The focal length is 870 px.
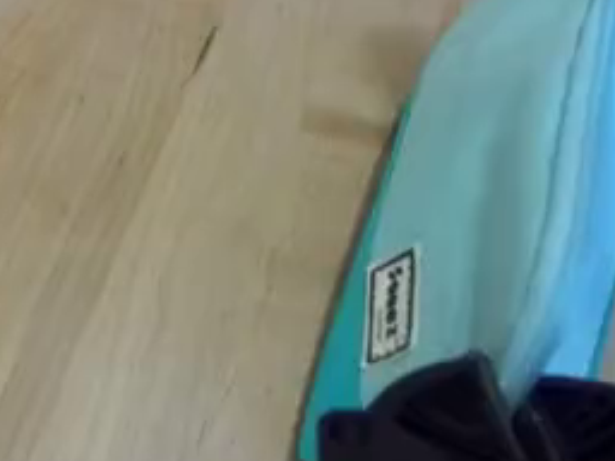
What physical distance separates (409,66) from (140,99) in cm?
11.6

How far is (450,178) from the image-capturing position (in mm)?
238

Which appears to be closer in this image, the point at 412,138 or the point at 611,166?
the point at 611,166

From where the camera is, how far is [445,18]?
1.313ft

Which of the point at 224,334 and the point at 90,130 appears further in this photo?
the point at 90,130

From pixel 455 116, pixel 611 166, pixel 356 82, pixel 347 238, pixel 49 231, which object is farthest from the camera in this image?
pixel 356 82

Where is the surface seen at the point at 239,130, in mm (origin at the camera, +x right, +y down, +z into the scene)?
(-26, -37, 331)

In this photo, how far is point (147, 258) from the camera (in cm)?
28.7

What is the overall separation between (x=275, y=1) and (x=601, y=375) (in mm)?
205

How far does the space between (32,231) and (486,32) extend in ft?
0.514

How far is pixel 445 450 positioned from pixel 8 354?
0.525ft

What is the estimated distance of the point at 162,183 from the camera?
0.308 meters

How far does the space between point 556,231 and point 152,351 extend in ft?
0.418

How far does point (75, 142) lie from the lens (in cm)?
31.1

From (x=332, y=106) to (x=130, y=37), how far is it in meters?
0.083

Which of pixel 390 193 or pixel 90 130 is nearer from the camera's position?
pixel 390 193

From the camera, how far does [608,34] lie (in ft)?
0.777

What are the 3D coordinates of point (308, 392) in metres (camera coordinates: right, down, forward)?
(0.000, 0.050, 0.269)

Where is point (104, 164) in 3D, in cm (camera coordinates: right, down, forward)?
(-7.1, -2.3, 30.8)

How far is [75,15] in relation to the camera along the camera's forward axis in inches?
13.81

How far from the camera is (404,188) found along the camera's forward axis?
10.11 inches

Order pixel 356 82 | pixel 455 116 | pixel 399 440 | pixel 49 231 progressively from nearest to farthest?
pixel 399 440 → pixel 455 116 → pixel 49 231 → pixel 356 82

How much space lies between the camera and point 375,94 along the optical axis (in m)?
0.359
